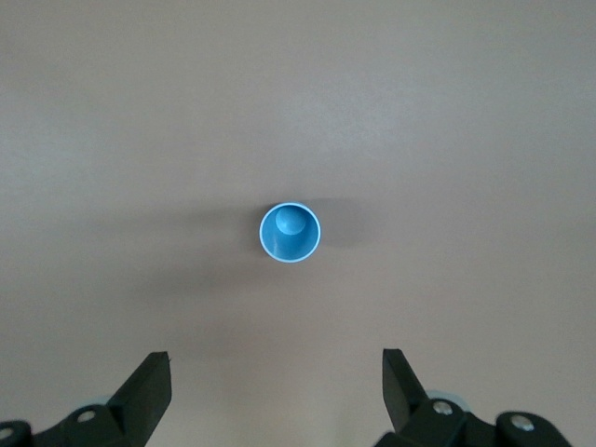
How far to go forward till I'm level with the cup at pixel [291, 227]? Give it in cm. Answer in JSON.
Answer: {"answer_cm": 39.1}
